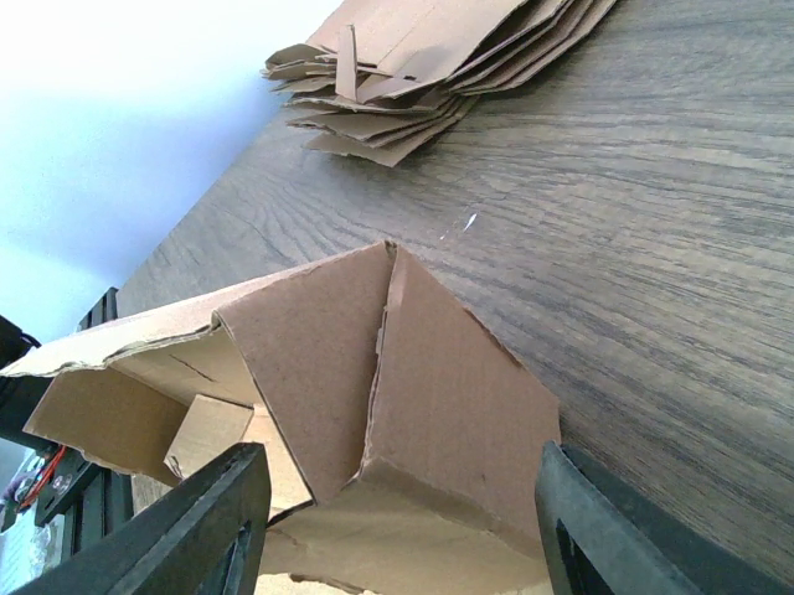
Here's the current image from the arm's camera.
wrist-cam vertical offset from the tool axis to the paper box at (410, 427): 0.9 cm up
